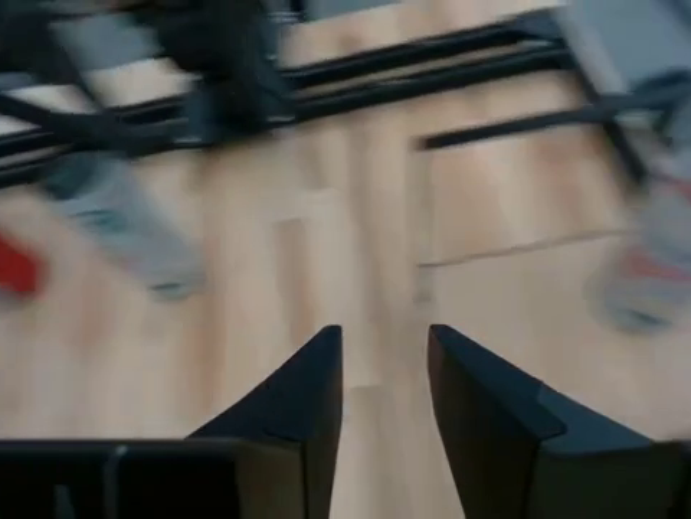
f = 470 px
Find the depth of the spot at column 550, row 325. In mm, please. 329 millimeters
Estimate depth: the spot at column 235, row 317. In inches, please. 16.6 inches
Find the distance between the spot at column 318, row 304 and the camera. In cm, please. 41.6 centimeters
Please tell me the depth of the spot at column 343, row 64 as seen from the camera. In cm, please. 55.9 centimeters
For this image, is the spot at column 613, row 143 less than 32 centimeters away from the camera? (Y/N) N
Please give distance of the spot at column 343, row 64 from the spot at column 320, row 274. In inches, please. 11.0 inches
